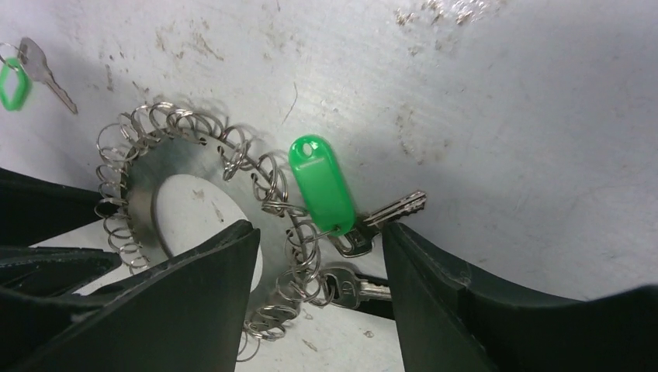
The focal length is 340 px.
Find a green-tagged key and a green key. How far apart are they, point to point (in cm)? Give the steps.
Green-tagged key: at (313, 164), depth ≈ 14.8 cm
Green key: at (17, 102), depth ≈ 24.1 cm
Gap in the image plane ≈ 22.4 cm
Depth gap = 24.1 - 14.8 = 9.3 cm
Straight-line distance = √(gap in the image plane² + depth gap²) = √(22.4² + 9.3²) = 24.3 cm
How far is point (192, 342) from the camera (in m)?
0.076
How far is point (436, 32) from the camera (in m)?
0.114
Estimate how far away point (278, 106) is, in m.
0.152
